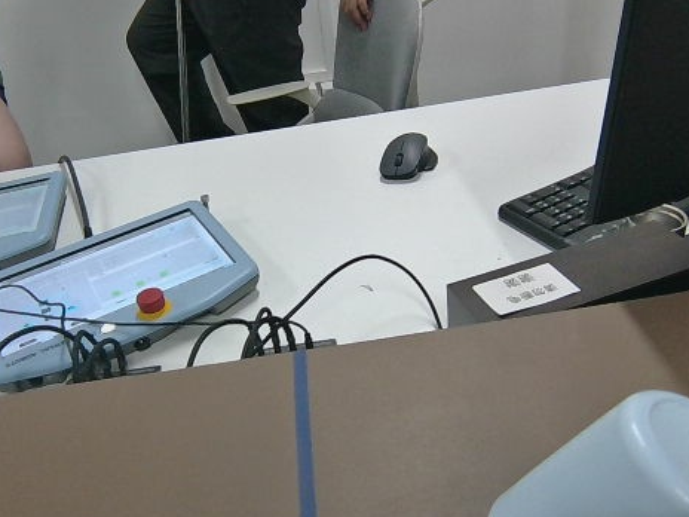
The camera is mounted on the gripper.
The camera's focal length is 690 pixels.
Query: How much is the distance from the spot at x=116, y=309 to the spot at x=627, y=14?
A. 93.5 cm B. 54.8 cm
Result: B
Query: The spot at x=674, y=46 closer than 94 cm to the lens?
A. Yes B. No
Result: A
Query: Which would the camera see as farther away: the spot at x=627, y=14 or the spot at x=116, y=309?
A. the spot at x=116, y=309 B. the spot at x=627, y=14
Result: A
Query: Compute the depth of the spot at x=425, y=128 in camera coordinates.
A. 31.6 cm B. 72.0 cm C. 47.7 cm D. 108.7 cm
Result: D
Query: Judge whether the spot at x=557, y=296 lies more than 40 cm away from the camera.
A. Yes B. No
Result: A
